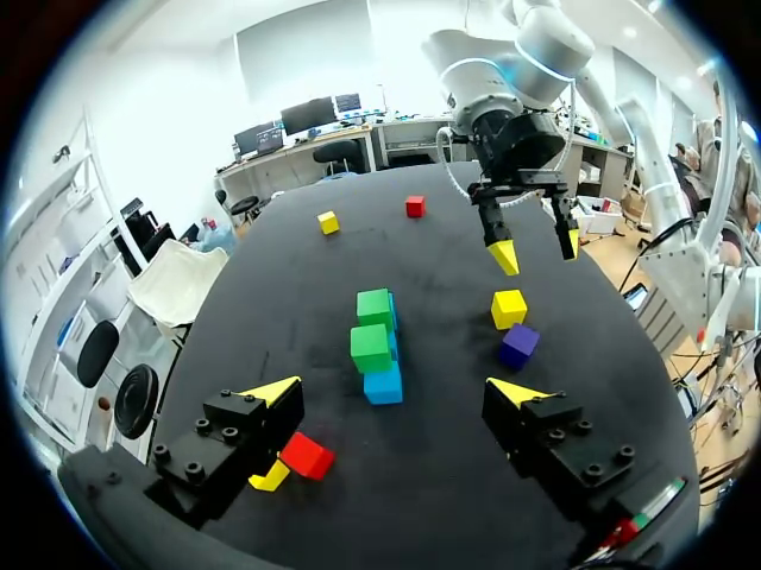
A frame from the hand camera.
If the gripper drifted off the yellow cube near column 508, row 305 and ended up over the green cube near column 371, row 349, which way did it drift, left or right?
left
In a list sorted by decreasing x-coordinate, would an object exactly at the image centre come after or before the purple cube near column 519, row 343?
after
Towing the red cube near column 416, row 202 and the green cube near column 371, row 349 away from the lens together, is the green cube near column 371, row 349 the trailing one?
yes
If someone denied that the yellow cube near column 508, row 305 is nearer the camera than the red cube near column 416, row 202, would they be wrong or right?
wrong
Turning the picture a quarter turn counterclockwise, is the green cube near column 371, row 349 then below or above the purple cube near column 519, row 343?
below
